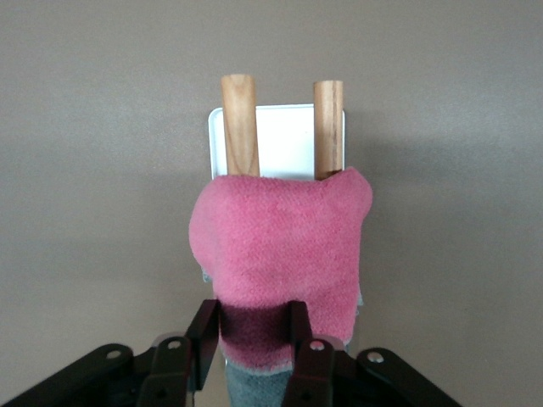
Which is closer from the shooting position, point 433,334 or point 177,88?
point 177,88

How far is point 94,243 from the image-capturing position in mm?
282

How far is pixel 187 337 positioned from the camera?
12.5cm

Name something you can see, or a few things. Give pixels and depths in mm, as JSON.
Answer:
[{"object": "cloth", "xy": [280, 246], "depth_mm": 143}]

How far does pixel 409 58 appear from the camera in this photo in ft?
0.842

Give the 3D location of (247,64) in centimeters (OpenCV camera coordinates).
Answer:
(-2.1, -11.1, 25.6)

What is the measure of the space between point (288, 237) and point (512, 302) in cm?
26.9

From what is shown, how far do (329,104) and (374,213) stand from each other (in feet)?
0.471

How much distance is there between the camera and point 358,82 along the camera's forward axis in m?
0.260

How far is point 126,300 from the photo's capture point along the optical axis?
29.2 cm

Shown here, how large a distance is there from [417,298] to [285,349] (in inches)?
7.45

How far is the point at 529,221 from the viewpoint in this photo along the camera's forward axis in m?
0.282

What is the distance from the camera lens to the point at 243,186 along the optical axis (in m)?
0.140

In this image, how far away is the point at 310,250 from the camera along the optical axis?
0.489ft

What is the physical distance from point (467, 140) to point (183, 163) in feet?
0.769

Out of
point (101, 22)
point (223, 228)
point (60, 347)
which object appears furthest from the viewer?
point (60, 347)

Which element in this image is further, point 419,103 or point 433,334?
point 433,334

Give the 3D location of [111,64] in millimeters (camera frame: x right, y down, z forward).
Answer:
(-127, -111, 255)
